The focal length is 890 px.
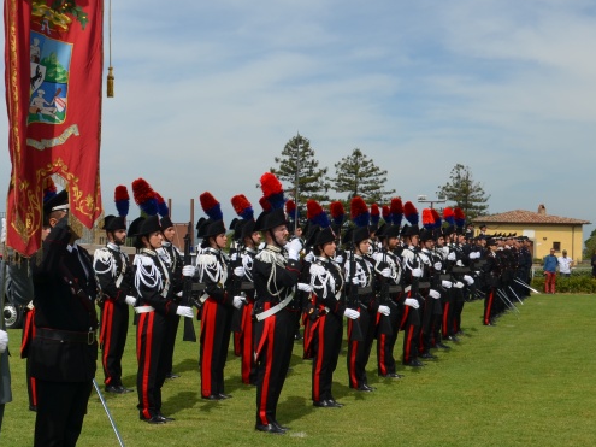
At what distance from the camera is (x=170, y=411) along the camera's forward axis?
9.83m

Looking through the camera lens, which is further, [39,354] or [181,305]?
[181,305]

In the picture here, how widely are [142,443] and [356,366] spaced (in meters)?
4.11

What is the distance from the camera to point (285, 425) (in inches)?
355

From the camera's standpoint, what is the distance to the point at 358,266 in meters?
11.8

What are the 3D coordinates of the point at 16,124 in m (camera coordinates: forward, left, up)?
(4.99, 1.62, 0.57)

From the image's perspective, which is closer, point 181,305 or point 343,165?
point 181,305

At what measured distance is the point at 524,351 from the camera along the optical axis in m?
16.1

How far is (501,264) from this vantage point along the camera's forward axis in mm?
23558

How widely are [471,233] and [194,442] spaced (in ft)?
61.6

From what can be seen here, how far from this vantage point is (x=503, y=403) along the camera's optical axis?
35.1ft

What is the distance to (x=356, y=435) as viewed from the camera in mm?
8674

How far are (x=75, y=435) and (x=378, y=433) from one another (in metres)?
3.77

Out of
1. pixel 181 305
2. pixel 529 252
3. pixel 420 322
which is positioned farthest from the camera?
pixel 529 252

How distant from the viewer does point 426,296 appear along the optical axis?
48.5 feet

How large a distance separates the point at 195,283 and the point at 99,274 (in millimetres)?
2429

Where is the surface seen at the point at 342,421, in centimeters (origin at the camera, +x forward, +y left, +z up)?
(946, -45, -205)

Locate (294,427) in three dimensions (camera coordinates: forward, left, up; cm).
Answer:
(902, 5, -203)

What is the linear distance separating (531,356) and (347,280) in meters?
5.19

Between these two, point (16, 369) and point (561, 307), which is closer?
point (16, 369)

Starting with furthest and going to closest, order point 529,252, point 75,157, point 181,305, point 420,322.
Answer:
1. point 529,252
2. point 420,322
3. point 181,305
4. point 75,157

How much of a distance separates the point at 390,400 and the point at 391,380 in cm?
170

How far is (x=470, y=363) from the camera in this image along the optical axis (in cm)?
1449
